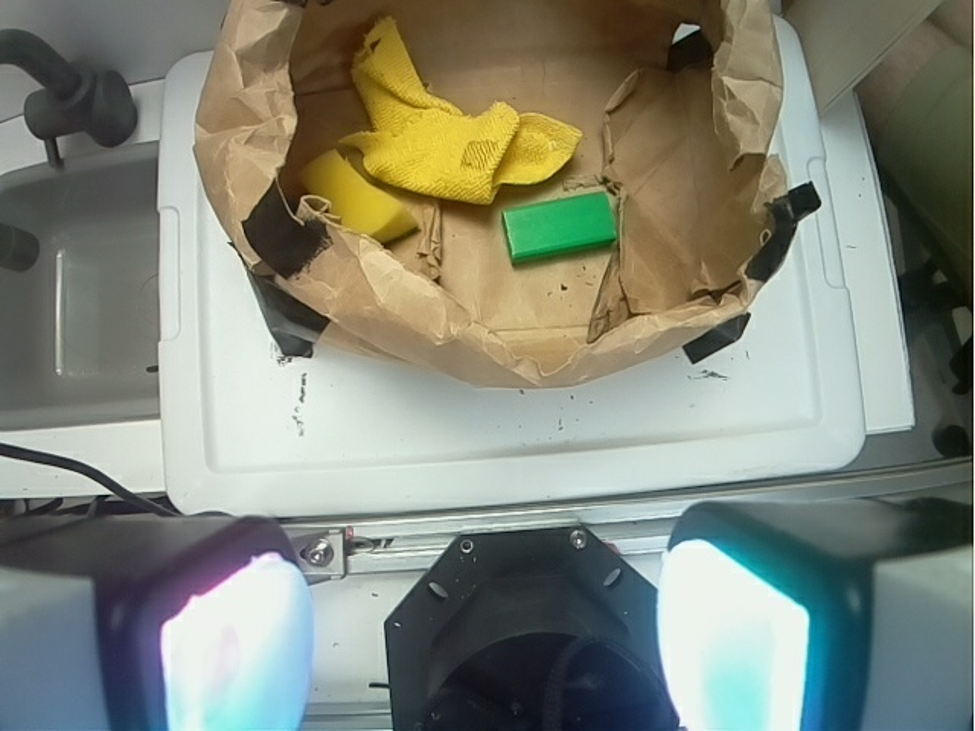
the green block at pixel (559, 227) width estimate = 3.2 centimeters.
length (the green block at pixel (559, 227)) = 6.3 centimeters.
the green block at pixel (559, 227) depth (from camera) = 28.8 centimeters.
